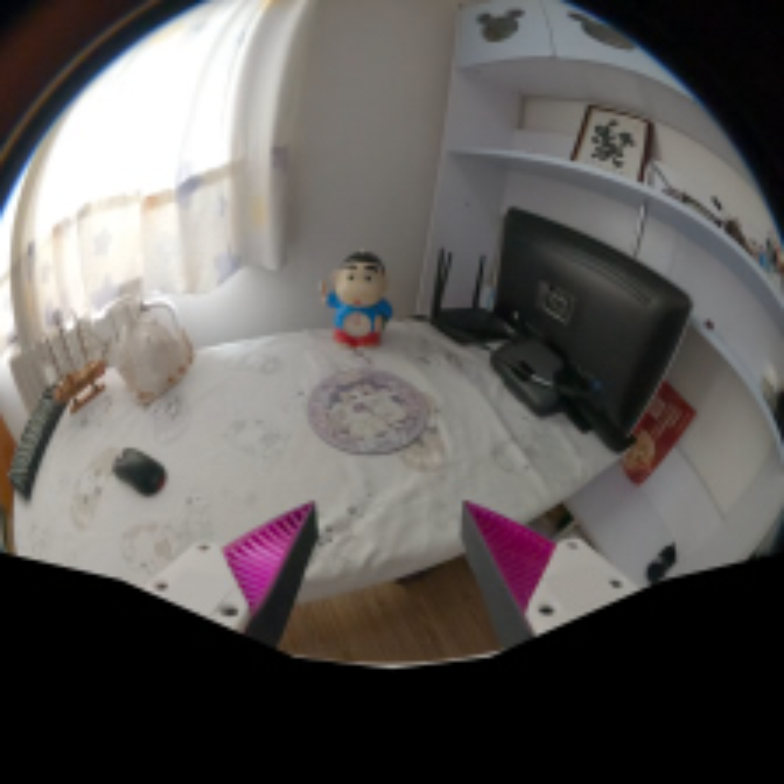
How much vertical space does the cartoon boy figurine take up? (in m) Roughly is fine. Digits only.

0.21

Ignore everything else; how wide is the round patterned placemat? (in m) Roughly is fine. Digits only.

0.22

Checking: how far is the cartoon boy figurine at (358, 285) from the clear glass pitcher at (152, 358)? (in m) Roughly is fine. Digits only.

0.46

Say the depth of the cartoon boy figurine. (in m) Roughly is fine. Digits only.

0.61

